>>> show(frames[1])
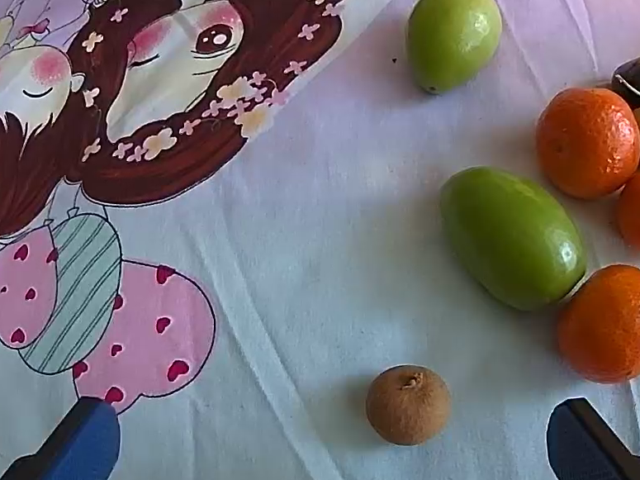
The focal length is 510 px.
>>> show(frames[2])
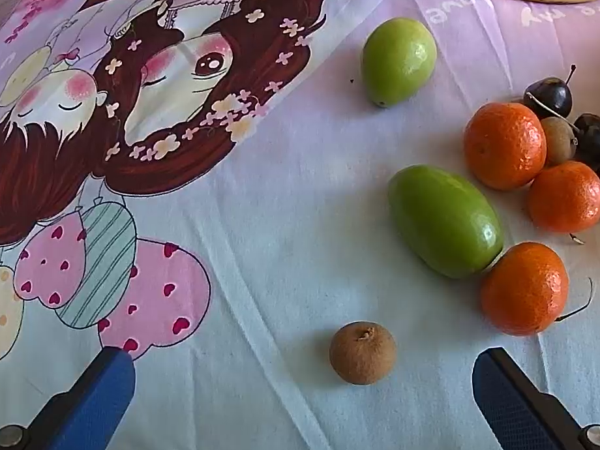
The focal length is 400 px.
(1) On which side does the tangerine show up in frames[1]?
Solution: right
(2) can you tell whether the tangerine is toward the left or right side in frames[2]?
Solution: right
